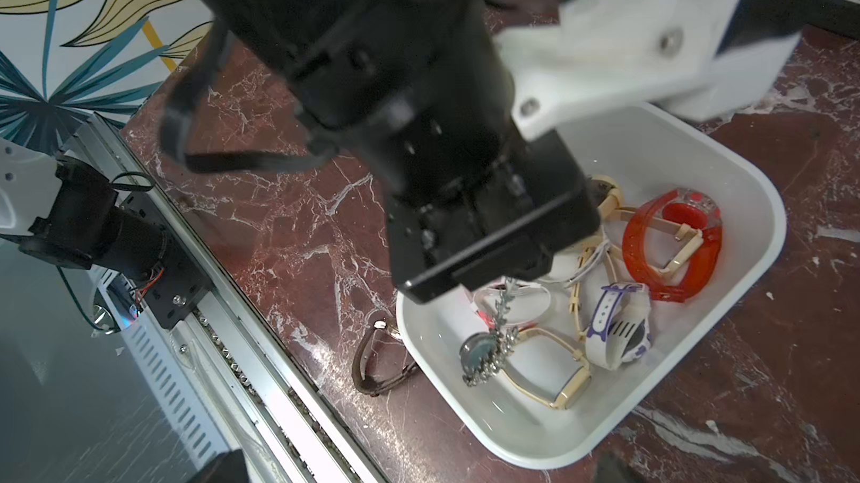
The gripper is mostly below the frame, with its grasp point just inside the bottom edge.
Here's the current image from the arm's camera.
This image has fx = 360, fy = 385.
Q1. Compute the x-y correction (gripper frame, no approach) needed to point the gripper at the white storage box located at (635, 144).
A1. 17.7 centimeters to the right, 4.1 centimeters up

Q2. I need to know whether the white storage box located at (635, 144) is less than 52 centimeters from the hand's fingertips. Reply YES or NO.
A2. YES

